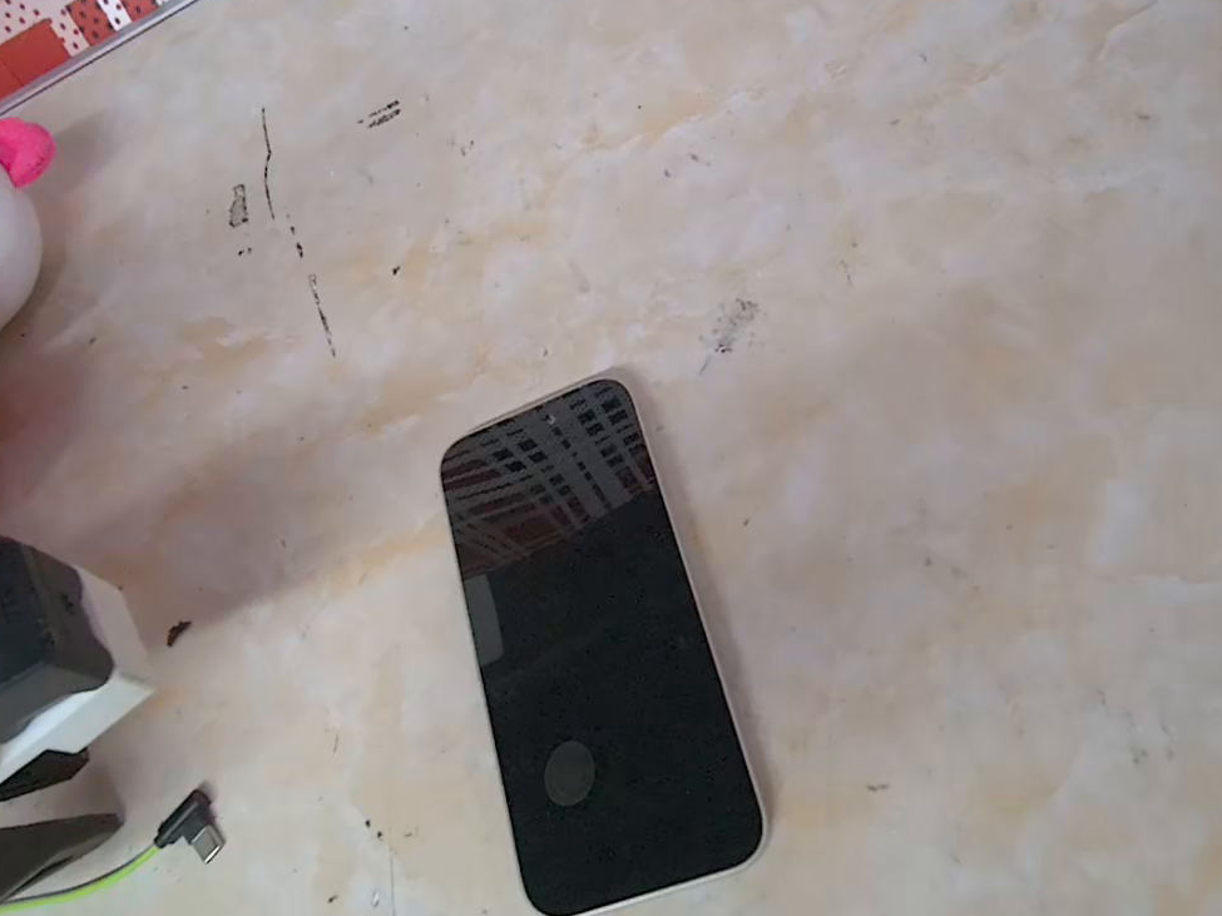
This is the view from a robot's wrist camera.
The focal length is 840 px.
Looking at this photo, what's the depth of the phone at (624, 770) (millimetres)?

244 millimetres

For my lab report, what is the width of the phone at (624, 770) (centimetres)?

7.0 centimetres

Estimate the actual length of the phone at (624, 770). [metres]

0.151 metres

